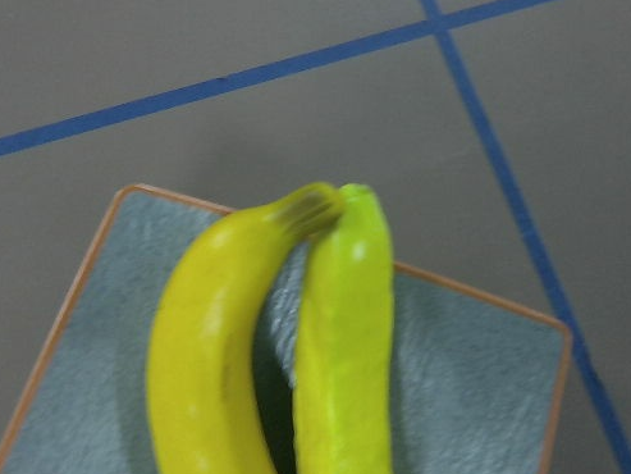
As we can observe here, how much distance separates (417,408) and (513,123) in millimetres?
184

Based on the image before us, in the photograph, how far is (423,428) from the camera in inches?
10.34

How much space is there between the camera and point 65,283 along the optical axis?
12.23 inches

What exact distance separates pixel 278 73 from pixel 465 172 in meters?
0.123

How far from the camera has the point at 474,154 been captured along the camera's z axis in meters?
0.346

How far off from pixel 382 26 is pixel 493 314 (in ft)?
0.632

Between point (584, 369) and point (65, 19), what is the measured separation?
0.352 m

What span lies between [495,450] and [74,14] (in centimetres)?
32.2

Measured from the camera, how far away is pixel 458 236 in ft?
1.098

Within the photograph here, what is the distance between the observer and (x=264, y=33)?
35.1 centimetres

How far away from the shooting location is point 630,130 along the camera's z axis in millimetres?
359

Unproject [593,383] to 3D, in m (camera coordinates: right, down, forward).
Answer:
(0.151, 0.080, 0.323)

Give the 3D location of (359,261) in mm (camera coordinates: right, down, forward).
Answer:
(17, 10, 233)

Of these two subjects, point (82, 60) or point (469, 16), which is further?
point (469, 16)

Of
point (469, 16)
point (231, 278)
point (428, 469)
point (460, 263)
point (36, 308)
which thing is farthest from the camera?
point (469, 16)

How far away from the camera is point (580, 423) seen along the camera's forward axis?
31.8 cm

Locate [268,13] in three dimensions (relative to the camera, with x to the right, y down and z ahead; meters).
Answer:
(-0.028, -0.134, 0.355)

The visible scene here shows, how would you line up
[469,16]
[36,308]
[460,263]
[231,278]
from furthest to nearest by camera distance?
[469,16], [460,263], [36,308], [231,278]

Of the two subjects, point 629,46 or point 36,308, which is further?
point 629,46

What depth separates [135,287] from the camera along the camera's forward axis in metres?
0.256

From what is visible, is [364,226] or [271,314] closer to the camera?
[364,226]

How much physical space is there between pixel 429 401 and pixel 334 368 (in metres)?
0.059

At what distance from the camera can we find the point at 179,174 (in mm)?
328
